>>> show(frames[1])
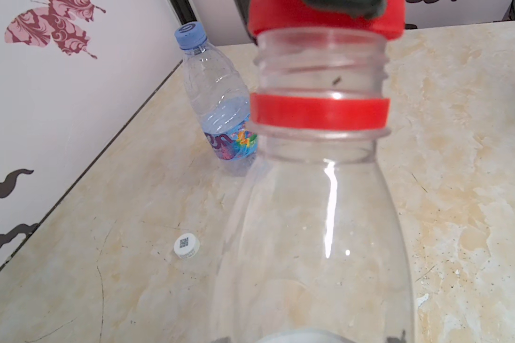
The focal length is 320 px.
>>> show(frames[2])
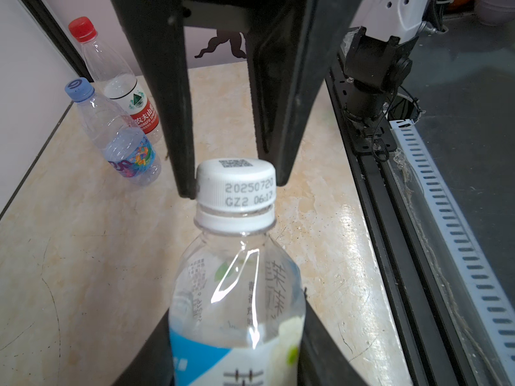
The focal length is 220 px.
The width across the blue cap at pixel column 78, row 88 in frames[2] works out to three centimetres.
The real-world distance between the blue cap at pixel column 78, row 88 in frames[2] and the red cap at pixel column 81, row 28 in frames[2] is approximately nine centimetres.
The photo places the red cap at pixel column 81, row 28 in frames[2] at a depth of thirty-one centimetres.
